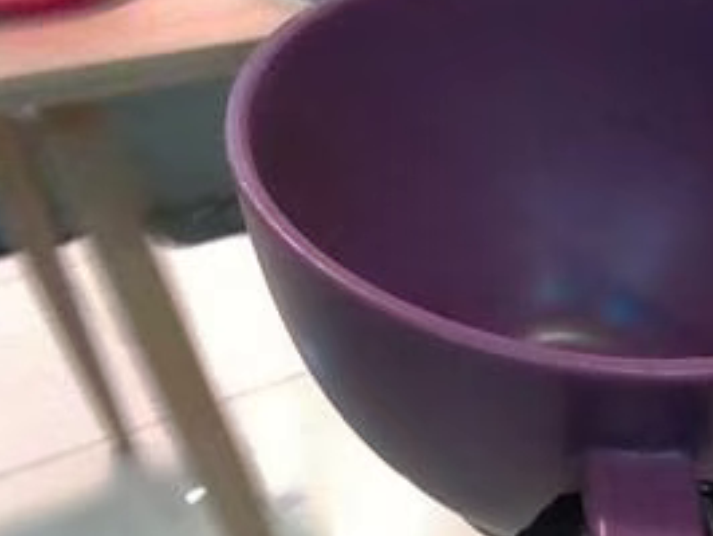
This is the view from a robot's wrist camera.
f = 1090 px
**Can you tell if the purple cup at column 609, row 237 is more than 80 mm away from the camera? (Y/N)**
Y

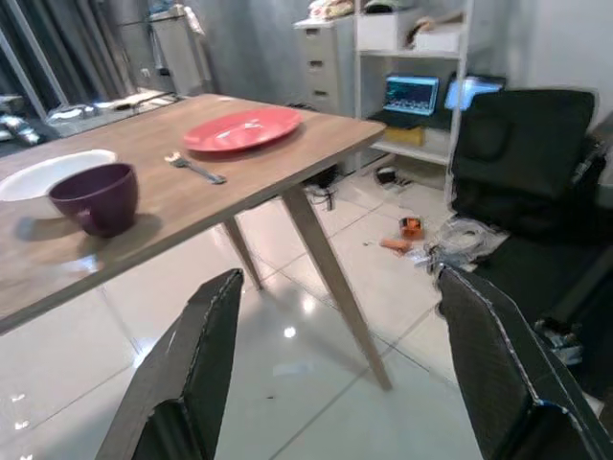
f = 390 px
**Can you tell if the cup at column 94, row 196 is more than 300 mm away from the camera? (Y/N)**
Y

